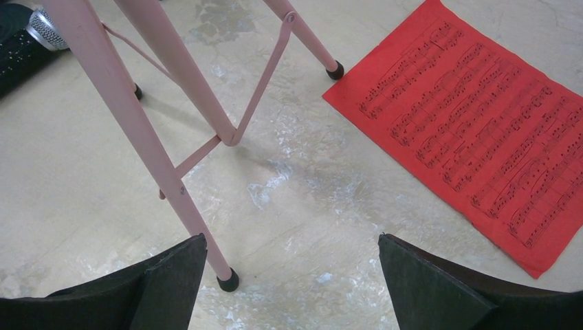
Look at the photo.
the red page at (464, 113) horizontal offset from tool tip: right 20 cm
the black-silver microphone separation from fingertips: 45 cm
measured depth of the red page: 35 cm
